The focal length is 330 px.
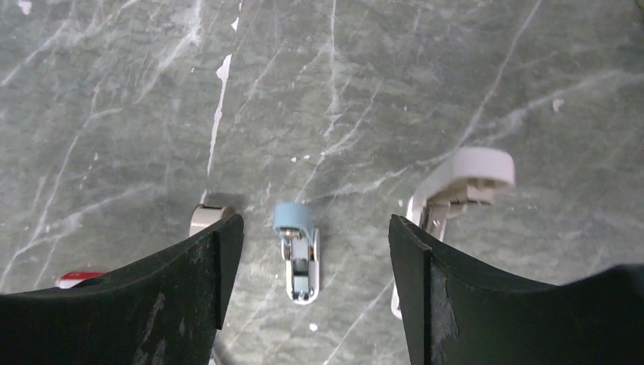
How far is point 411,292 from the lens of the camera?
0.358 feet

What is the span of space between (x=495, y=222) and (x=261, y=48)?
23.4 centimetres

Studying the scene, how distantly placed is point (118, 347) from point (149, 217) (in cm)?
25.0

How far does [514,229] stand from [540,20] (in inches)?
6.32

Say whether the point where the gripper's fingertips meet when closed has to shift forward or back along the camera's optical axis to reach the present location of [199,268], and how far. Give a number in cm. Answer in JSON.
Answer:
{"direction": "back", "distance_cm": 4.7}

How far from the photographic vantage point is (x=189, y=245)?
104 mm

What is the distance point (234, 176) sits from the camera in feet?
0.905

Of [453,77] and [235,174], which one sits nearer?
[453,77]

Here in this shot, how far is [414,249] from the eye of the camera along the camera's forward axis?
0.104 m

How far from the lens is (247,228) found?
28.0 centimetres

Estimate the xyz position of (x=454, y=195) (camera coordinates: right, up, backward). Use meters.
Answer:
(0.071, -0.008, -0.183)

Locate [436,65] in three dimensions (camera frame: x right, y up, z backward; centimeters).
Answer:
(8.4, 9.0, -25.4)

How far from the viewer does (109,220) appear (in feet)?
0.946

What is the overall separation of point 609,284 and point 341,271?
249mm

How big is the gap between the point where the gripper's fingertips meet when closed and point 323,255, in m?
0.136

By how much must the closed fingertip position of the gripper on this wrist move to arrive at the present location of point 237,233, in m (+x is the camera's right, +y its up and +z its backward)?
(-0.037, -0.006, -0.005)

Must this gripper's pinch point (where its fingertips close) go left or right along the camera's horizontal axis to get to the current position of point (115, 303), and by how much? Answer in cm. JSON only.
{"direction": "left", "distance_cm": 3.5}

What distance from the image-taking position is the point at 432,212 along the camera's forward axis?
0.730 feet

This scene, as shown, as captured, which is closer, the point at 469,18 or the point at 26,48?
the point at 469,18

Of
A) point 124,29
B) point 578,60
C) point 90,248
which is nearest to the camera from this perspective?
point 578,60

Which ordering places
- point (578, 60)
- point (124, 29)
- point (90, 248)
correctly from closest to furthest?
point (578, 60)
point (124, 29)
point (90, 248)

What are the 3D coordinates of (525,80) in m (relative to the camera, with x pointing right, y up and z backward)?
(0.152, 0.077, -0.251)

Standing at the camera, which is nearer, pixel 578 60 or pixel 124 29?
pixel 578 60

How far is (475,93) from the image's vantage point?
0.835 ft

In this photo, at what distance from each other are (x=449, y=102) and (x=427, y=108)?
1.8 centimetres

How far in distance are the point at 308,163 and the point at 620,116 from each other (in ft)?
0.796

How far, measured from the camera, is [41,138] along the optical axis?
285mm
